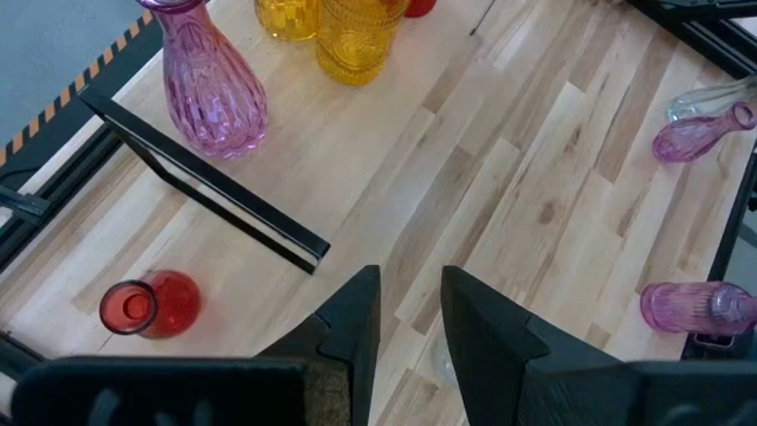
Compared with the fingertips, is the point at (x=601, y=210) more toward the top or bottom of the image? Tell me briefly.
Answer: The point at (x=601, y=210) is closer to the top edge than the fingertips.
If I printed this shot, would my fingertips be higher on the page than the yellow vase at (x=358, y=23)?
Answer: No.
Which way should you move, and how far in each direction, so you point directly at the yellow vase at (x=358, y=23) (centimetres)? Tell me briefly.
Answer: Shift 2.6 centimeters left and 9.0 centimeters up.
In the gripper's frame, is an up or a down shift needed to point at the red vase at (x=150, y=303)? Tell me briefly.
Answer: The gripper should go down.
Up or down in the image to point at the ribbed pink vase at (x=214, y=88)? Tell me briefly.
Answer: That's a move up.
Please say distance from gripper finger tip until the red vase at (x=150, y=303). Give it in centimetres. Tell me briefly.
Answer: About 28.8 centimeters.
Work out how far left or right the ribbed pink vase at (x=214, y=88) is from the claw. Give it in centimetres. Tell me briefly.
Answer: From here, 11.3 centimeters left.
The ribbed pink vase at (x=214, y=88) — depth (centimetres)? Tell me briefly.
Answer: Around 23.4 centimeters.
